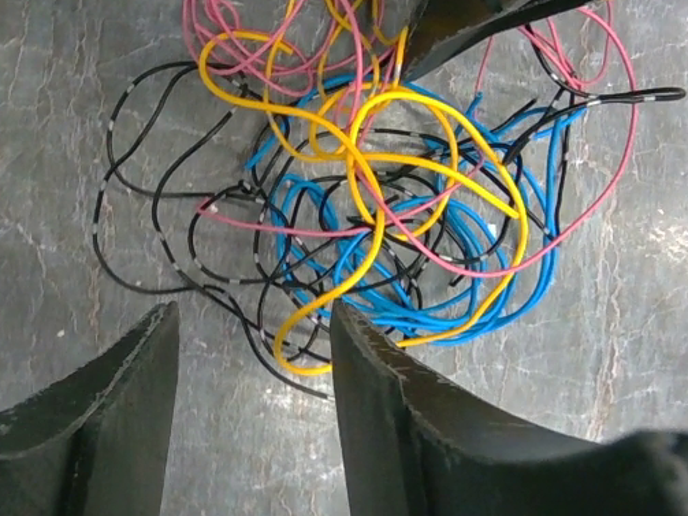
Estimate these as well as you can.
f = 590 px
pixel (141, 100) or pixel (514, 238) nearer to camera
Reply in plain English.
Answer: Should be pixel (141, 100).
